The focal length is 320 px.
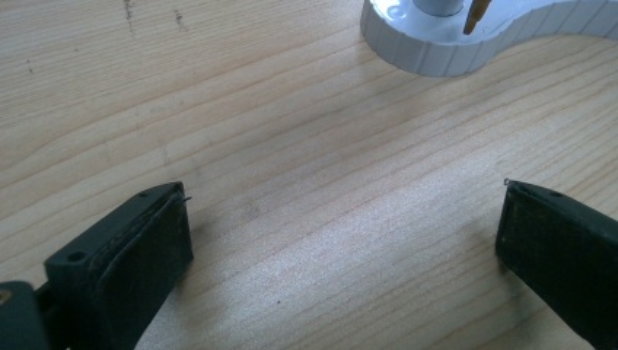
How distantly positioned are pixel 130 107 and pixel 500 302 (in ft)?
0.457

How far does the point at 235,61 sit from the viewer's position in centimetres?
12.9

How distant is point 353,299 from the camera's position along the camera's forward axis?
8.9cm

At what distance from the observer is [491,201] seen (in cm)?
10.1

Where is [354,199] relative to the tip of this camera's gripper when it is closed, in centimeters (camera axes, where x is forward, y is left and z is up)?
(-1.1, -0.5, 0.0)

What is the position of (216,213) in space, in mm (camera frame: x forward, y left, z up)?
(100, 29, -12)

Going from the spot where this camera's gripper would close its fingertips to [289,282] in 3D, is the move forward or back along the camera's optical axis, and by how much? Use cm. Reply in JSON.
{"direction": "back", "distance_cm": 2.3}

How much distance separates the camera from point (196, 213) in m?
0.100

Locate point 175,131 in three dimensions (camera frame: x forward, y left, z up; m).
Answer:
(0.114, 0.048, 0.016)

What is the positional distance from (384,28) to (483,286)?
96 mm

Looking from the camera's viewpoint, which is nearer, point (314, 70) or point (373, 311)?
point (373, 311)

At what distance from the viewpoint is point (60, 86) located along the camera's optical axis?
123 mm

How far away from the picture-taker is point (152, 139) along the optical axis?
0.112 m

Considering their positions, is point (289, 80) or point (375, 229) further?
point (289, 80)

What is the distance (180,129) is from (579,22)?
16.7 centimetres

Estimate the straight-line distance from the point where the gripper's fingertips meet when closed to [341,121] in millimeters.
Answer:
27

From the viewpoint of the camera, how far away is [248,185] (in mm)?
104

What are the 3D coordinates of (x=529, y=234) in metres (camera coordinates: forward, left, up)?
(0.072, -0.051, -0.014)

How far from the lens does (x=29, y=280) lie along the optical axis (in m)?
0.091

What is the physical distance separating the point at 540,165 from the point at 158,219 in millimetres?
119

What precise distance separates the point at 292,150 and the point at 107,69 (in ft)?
0.280

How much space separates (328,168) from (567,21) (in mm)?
121

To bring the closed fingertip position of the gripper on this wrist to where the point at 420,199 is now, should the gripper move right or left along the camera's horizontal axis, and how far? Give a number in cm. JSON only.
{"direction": "right", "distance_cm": 2.6}

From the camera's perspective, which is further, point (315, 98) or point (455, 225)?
point (315, 98)

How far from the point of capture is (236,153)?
0.360 ft
